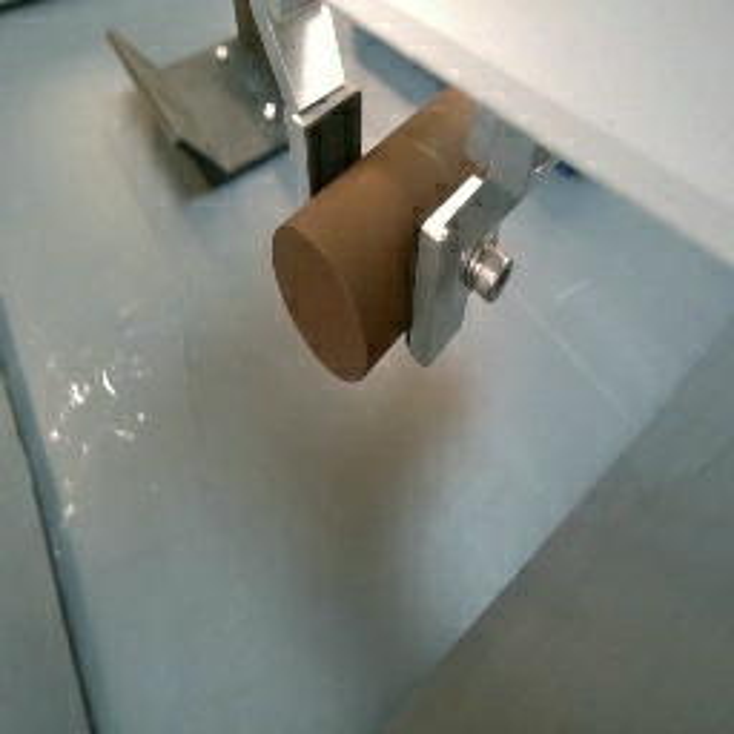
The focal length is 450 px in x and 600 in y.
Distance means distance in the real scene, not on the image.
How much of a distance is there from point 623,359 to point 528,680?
0.154 meters

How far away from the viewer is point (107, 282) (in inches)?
10.21

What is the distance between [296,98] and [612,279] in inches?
8.69

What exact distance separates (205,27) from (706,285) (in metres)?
0.411

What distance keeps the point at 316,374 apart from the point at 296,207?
9.9 centimetres

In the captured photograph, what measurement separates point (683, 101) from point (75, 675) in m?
0.215

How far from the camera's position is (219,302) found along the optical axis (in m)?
0.254

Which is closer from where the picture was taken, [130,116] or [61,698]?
[61,698]

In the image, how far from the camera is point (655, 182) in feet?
0.201

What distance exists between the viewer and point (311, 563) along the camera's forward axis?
0.191 m

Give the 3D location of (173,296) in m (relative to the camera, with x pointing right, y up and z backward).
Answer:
(-0.106, 0.030, -0.255)

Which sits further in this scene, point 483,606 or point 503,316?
point 503,316

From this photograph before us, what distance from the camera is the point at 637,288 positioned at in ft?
0.868

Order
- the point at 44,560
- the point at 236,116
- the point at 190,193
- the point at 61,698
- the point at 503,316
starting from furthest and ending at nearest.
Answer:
1. the point at 236,116
2. the point at 190,193
3. the point at 503,316
4. the point at 44,560
5. the point at 61,698

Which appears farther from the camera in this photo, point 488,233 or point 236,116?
point 236,116

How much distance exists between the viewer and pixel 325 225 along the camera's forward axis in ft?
0.389

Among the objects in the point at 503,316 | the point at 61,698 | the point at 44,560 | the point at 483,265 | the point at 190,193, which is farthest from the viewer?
the point at 190,193

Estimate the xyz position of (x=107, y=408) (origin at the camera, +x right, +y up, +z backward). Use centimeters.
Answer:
(-12.6, -1.6, -22.3)

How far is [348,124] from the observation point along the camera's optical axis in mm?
137

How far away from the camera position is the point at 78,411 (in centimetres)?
22.1

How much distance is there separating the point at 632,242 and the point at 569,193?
4.7 centimetres

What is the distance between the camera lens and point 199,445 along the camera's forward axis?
214 millimetres

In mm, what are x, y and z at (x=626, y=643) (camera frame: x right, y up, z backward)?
(82, -64, -136)
